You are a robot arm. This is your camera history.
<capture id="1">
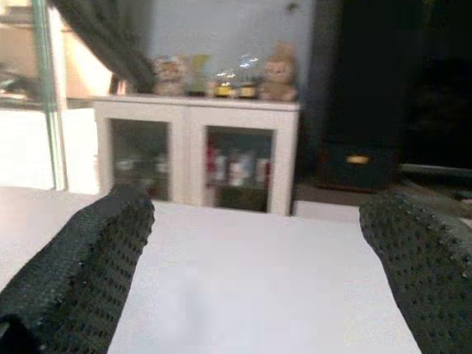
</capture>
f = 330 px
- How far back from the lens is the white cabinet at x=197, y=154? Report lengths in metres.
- About 1.089 m
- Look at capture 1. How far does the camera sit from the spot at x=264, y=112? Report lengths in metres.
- About 1.002 m
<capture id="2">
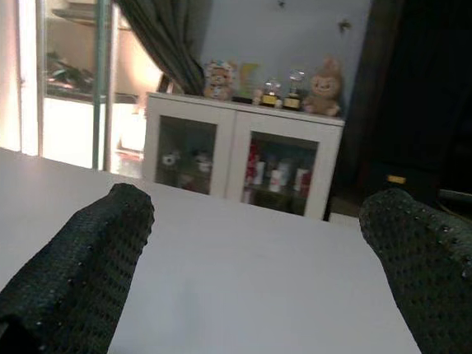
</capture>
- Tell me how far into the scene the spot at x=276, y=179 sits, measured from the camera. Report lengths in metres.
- About 1.140 m
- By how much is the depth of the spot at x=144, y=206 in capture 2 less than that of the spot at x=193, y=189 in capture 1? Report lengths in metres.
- 1.023 m
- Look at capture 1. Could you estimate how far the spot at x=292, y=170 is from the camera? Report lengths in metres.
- About 1.050 m
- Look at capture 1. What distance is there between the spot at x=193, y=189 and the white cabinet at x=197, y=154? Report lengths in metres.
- About 0.121 m
